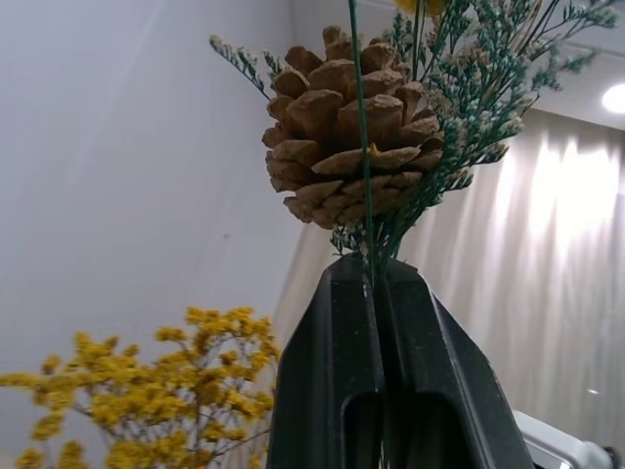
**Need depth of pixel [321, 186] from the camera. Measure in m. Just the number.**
0.093

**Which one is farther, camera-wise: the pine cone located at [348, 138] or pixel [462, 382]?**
pine cone located at [348, 138]

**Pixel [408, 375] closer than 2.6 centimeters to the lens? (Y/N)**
N

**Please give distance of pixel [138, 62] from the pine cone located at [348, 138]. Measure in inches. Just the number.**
37.3

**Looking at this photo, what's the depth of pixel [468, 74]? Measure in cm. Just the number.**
10.1

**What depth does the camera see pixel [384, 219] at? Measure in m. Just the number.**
0.095

